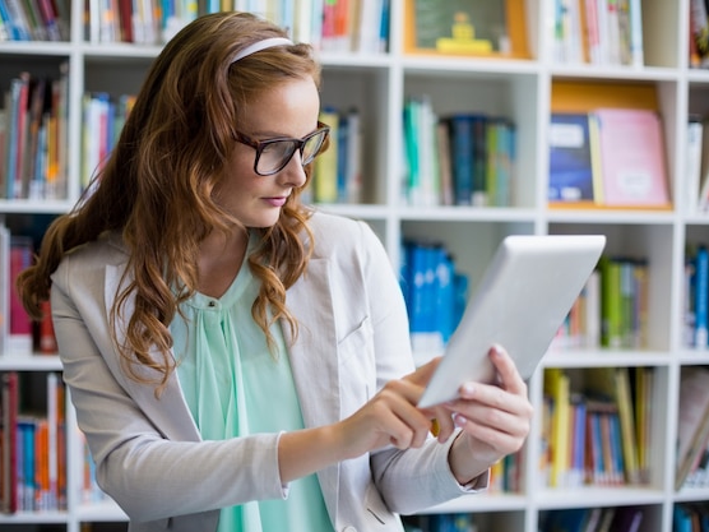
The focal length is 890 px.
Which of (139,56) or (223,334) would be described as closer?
(223,334)

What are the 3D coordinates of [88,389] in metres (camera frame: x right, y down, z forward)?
(-0.42, 0.19, 1.39)

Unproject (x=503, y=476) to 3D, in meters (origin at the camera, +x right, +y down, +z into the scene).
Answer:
(0.45, 0.63, 2.67)

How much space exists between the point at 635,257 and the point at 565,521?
0.88 metres

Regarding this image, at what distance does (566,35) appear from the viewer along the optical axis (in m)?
2.61

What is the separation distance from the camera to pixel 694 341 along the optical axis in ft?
9.04

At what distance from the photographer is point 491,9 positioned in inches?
106

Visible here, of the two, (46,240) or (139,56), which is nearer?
(46,240)

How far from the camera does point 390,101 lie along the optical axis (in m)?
2.46

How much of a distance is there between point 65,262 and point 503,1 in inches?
67.6

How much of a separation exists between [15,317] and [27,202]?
12.4 inches

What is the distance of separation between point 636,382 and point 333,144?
1.21 m

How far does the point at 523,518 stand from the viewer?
8.63 feet

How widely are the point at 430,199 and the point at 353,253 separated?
115cm

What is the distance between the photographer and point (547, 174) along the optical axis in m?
2.59

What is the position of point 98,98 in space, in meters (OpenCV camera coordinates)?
(-0.69, -0.45, 2.41)

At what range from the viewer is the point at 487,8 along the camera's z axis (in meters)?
2.68

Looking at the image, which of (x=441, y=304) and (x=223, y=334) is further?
(x=441, y=304)

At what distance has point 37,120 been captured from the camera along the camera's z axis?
2.38m

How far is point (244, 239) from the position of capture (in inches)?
59.5

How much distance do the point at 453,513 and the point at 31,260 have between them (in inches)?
56.6
